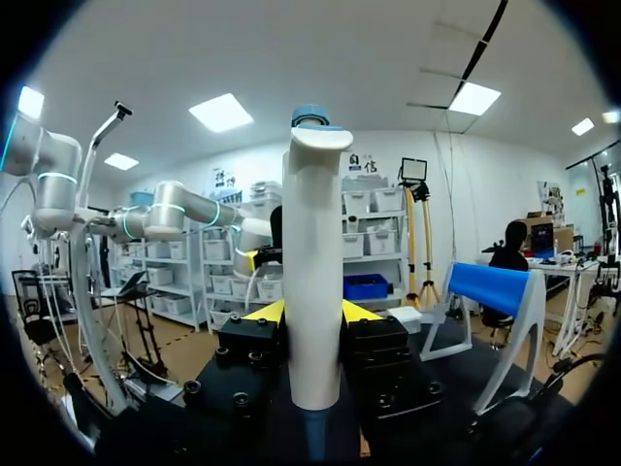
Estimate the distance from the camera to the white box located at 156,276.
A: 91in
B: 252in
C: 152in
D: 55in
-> A: 91in
